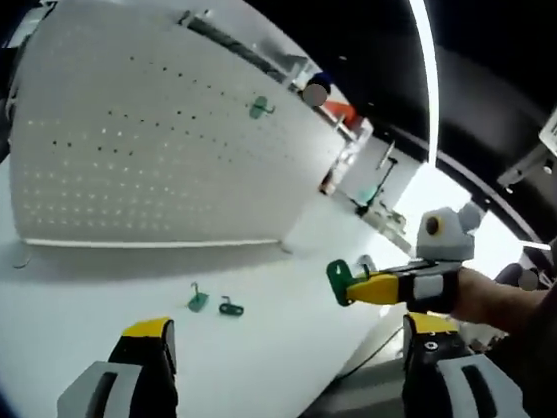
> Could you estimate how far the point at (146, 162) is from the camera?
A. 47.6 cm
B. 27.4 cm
B
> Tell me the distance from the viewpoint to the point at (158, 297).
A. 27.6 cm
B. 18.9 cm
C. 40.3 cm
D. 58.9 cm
A
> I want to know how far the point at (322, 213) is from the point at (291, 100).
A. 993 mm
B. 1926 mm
A
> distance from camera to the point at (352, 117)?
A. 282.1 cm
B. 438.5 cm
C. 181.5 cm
B
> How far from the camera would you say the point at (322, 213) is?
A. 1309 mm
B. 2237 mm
A
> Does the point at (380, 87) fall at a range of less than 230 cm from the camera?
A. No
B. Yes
A
